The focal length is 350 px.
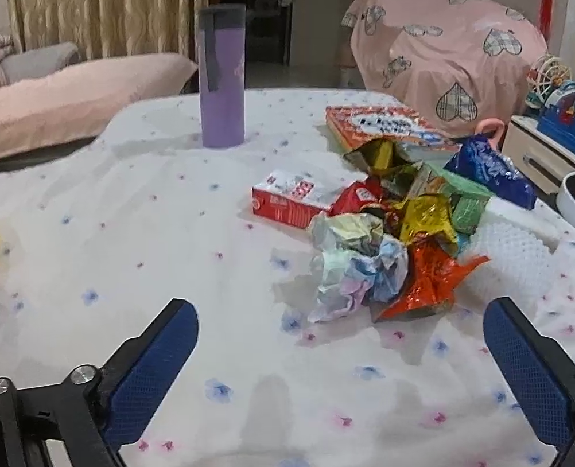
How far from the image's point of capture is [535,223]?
0.842 ft

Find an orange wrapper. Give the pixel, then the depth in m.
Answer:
[426,282], 0.220 m

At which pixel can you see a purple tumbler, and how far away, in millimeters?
(222, 76), 407 millimeters

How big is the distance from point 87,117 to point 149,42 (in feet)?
3.630

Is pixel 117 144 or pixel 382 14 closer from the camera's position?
pixel 117 144

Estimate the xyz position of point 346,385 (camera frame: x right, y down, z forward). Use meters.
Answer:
(0.034, 0.096, 0.204)

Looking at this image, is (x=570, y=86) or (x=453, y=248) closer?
(x=453, y=248)

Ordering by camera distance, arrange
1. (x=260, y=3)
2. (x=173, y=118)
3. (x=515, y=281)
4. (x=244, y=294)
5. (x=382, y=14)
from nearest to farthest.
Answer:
(x=515, y=281), (x=244, y=294), (x=173, y=118), (x=382, y=14), (x=260, y=3)

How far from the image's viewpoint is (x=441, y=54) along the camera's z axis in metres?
1.389

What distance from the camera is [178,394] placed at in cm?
19.6

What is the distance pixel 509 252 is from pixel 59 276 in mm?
370

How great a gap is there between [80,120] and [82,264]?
3.871 feet

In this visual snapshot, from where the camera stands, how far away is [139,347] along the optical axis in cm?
8.5

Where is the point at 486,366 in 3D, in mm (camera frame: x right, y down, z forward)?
(133, 97, 205)

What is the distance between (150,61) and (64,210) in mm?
1645

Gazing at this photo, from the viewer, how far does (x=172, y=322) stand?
9.9 cm

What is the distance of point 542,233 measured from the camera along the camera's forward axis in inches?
9.77

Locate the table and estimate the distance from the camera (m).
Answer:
(124, 237), 0.314 m

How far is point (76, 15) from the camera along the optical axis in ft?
5.632

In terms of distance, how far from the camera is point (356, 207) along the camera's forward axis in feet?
0.884

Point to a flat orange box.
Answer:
(384, 122)
